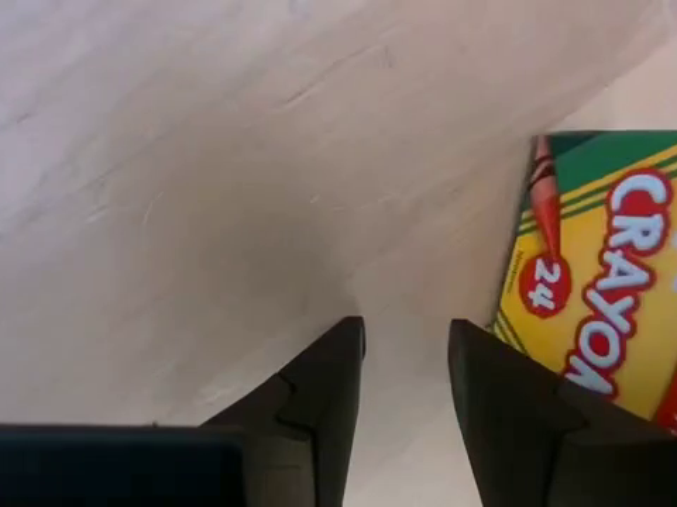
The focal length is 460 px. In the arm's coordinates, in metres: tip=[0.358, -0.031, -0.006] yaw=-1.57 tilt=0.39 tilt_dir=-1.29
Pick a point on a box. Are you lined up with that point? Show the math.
Box: pixel (667, 268)
Where the gripper would land: (396, 333)
Offset right in the picture ≈ 0.040 m
Offset up in the picture ≈ 0.022 m
Picture right, in the arm's axes = (cos(yaw), sin(yaw)) = (cos(-1.57), sin(-1.57)) = (0.001, -1.000)
Picture up, in the arm's axes = (-sin(yaw), cos(yaw)) = (1.000, 0.001)
Move = offset right · picture right + offset up · picture up = 0.040 · (0.001, -1.000) + 0.022 · (1.000, 0.001) = (0.022, -0.040) m
New position = tip + move = (0.358, -0.031) + (0.022, -0.040) = (0.380, -0.071) m
Length of the move = √(0.022² + (-0.040)²) = 0.046 m
Lined up (within 0.02 m)? 0.046 ≥ 0.02, so no
